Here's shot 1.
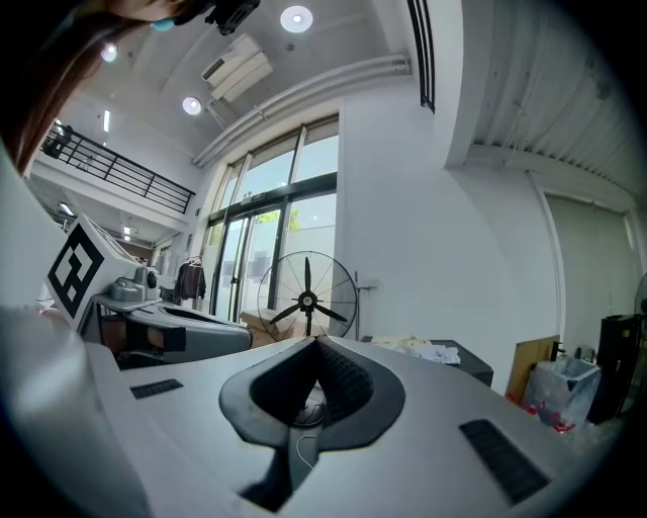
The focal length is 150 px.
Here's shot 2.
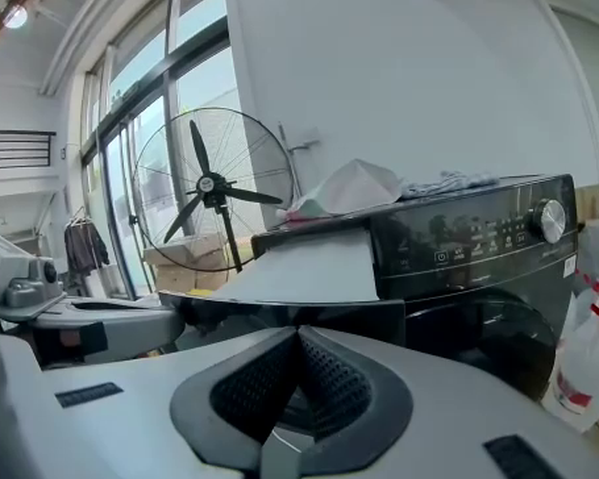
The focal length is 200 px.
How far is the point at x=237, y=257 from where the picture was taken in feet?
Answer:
Around 3 feet
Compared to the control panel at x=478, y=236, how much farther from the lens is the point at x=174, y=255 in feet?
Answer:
Around 3 feet
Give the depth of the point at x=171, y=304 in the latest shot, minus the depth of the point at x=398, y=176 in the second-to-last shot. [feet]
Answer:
-4 feet
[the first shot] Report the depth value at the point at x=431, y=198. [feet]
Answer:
Around 4 feet
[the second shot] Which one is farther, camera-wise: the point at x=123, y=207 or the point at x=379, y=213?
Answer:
The point at x=123, y=207
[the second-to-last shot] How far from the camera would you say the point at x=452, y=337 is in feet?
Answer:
Around 3 feet
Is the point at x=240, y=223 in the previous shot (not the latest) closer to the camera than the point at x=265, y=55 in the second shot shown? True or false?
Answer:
False
